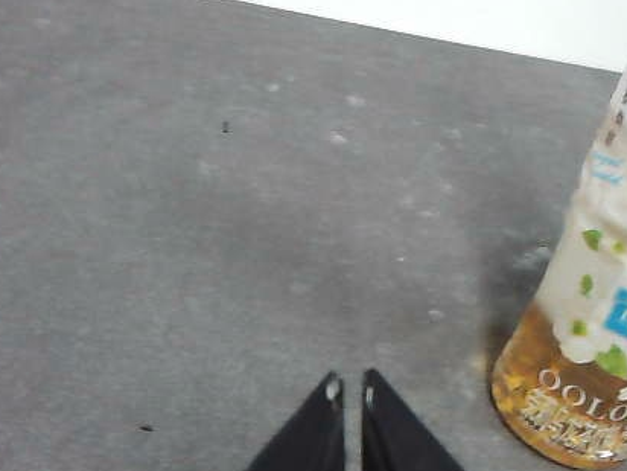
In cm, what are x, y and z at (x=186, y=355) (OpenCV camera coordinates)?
(-5.2, 5.0, 29.0)

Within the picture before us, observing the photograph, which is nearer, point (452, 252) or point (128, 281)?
point (128, 281)

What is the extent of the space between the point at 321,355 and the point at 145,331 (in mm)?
76

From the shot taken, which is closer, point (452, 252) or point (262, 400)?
point (262, 400)

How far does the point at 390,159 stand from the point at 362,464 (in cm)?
37.5

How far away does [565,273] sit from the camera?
0.24 metres

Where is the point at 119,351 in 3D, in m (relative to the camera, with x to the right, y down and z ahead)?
(-0.078, 0.047, 0.287)

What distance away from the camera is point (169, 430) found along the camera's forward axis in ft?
0.85

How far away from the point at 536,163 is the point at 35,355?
37.4 cm

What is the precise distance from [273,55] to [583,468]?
0.43 meters

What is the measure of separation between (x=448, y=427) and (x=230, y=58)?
0.39m

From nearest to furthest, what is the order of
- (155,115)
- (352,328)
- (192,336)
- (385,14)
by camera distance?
(192,336) → (352,328) → (155,115) → (385,14)

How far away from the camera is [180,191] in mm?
394

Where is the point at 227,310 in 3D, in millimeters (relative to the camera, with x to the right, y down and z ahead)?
(-39, 34, 318)

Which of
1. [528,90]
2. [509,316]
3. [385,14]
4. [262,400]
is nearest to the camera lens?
[262,400]

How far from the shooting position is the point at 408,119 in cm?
53.5

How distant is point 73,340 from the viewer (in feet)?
0.94

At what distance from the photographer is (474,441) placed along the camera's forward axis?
273 millimetres

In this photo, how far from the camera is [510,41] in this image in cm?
72.6

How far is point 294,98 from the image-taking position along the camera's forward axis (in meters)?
0.53

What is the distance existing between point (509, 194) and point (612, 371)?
0.773 feet

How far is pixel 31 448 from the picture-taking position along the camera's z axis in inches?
9.56

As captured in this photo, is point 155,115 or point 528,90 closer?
point 155,115
